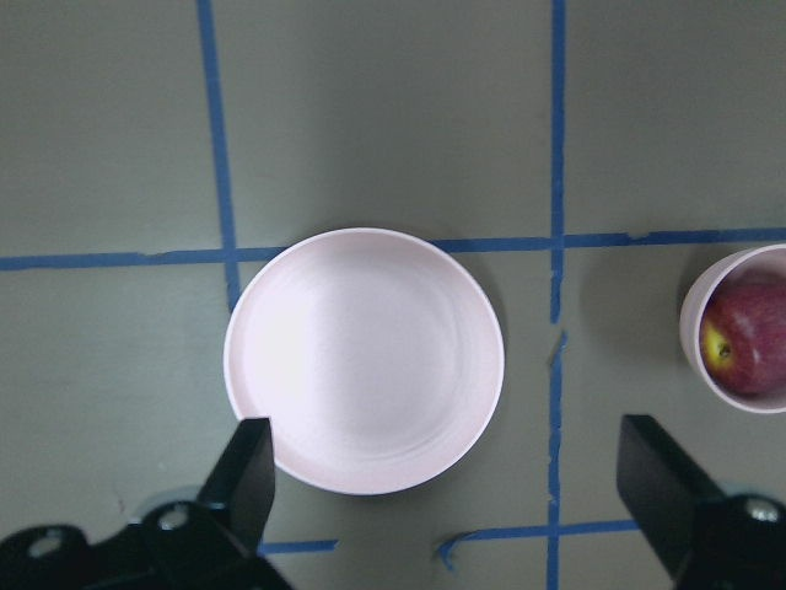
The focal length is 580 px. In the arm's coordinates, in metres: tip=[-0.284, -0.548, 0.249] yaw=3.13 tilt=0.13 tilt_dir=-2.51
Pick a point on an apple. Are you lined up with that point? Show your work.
Apple: at (743, 320)
Going straight down, the gripper lands at: (389, 299)
Offset right in the image ≈ 0.234 m
Offset up in the image ≈ -0.012 m
Image right, in the arm's axes = (cos(yaw), sin(yaw)) = (cos(3.13), sin(3.13)) = (-1.000, 0.012)
Image up, in the arm's axes = (-sin(yaw), cos(yaw)) = (-0.012, -1.000)
Move = offset right × image right + offset up × image up = 0.234 × (-1.000, 0.012) + (-0.012) × (-0.012, -1.000) = (-0.234, 0.015) m
Goal = tip + move = (-0.284, -0.548) + (-0.234, 0.015) = (-0.518, -0.533) m
Length of the move = √((-0.234)² + 0.015²) = 0.234 m
Lined up (within 0.02 m)? 0.234 ≥ 0.02, so no
